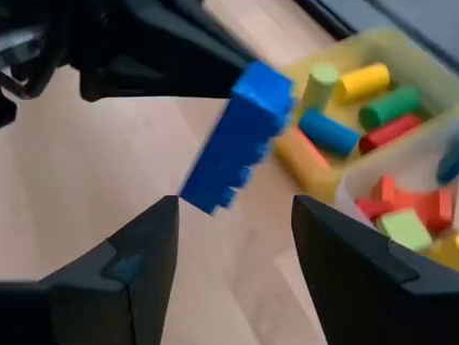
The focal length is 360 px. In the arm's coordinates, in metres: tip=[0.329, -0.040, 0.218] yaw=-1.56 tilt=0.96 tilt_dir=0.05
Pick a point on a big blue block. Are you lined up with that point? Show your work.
Big blue block: at (261, 103)
Spot straight below the gripper: (231, 331)
Offset right in the image: about 0.009 m
Offset up in the image: about 0.038 m
Image right, in the arm's axes = (cos(yaw), sin(yaw)) = (cos(-1.56), sin(-1.56)) = (0.011, -1.000)
Image up, in the arm's axes = (-sin(yaw), cos(yaw)) = (1.000, 0.011)
Move = offset right * image right + offset up * image up = 0.009 * (0.011, -1.000) + 0.038 * (1.000, 0.011) = (0.038, -0.009) m
Goal = tip + move = (0.329, -0.040) + (0.038, -0.009) = (0.367, -0.049) m
Length of the move = sqrt(0.038^2 + (-0.009)^2) = 0.039 m
Lined up (within 0.02 m)? 0.039 >= 0.02, so no
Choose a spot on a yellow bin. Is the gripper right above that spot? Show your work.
Yellow bin: at (385, 47)
Spot straight below the gripper: (231, 331)
Offset right in the image: about 0.187 m
Offset up in the image: about 0.288 m
Image right, in the arm's axes = (cos(yaw), sin(yaw)) = (cos(-1.56), sin(-1.56)) = (0.011, -1.000)
Image up, in the arm's axes = (-sin(yaw), cos(yaw)) = (1.000, 0.011)
Move = offset right * image right + offset up * image up = 0.187 * (0.011, -1.000) + 0.288 * (1.000, 0.011) = (0.290, -0.184) m
Goal = tip + move = (0.329, -0.040) + (0.290, -0.184) = (0.619, -0.224) m
Length of the move = sqrt(0.290^2 + (-0.184)^2) = 0.343 m
Lined up (within 0.02 m)? 0.343 >= 0.02, so no
